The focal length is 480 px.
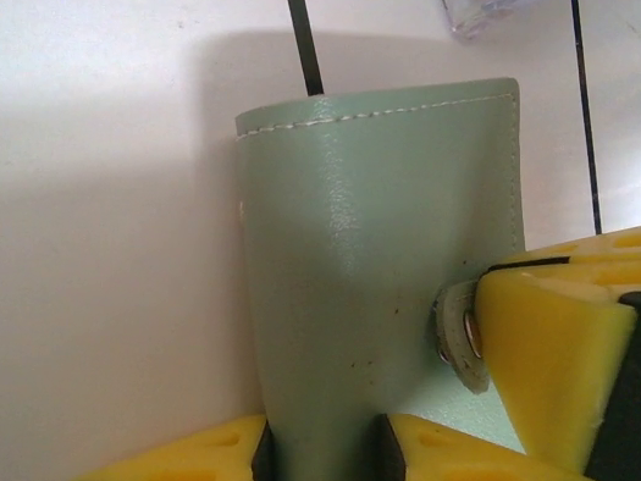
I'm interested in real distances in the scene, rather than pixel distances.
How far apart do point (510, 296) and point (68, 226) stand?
0.235 ft

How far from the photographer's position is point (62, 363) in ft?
0.242

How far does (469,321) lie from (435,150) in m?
0.033

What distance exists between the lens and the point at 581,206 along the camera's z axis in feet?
0.500

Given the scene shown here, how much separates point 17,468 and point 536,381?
3.13 inches

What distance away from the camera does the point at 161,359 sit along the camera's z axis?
82 millimetres

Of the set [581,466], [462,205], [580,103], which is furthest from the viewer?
[580,103]

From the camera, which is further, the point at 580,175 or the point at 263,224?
the point at 580,175

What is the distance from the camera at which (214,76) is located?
0.283ft

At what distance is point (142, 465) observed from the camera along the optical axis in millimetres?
69

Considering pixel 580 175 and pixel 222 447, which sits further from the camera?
pixel 580 175

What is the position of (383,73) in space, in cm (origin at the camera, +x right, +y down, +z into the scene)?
(1.4, -3.6, 10.7)

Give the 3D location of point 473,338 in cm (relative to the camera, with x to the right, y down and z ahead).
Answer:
(2.9, 1.9, 9.2)

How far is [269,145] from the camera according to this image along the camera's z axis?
2.98 inches

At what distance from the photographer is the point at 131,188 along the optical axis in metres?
0.079

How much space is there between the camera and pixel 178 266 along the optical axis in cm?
8.3

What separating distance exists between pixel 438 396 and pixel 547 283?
3.3 centimetres

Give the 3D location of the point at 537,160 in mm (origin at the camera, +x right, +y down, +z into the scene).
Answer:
(62, -23, 139)

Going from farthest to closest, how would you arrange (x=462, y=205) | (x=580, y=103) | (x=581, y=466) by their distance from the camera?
(x=580, y=103), (x=462, y=205), (x=581, y=466)

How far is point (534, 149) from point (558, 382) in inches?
3.45

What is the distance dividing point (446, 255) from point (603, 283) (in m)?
0.027

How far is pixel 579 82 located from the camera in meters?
0.150
